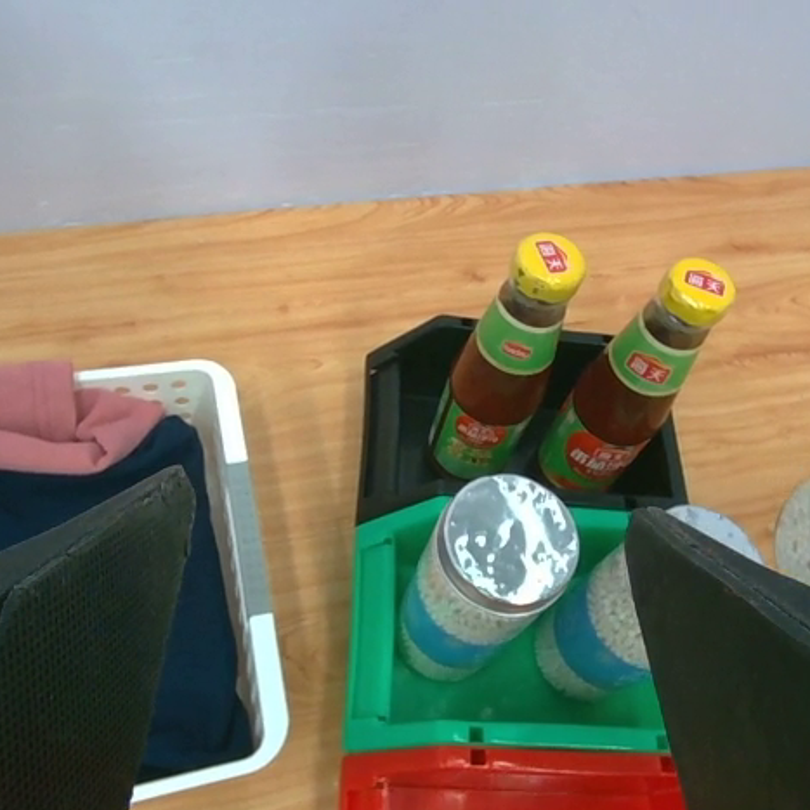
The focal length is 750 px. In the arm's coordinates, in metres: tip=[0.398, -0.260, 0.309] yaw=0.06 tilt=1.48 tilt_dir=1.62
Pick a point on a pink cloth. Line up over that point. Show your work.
Pink cloth: at (4, 417)
Spot straight below the gripper: (329, 772)
Gap right in the picture: about -0.179 m
Gap up in the picture: about 0.141 m
Picture right, in the arm's axes = (cos(yaw), sin(yaw)) = (cos(0.06), sin(0.06)) = (0.998, 0.060)
Picture up, in the arm's axes = (-sin(yaw), cos(yaw)) = (-0.060, 0.998)
Move = gap right * picture right + gap up * picture up = -0.179 * (0.998, 0.060) + 0.141 * (-0.060, 0.998) = (-0.187, 0.130) m
Goal = tip + move = (0.398, -0.260) + (-0.187, 0.130) = (0.211, -0.130) m
Distance to move = sqrt((-0.187)^2 + 0.130^2) = 0.228 m
Already lined up (within 0.02 m)? 0.228 >= 0.02, so no
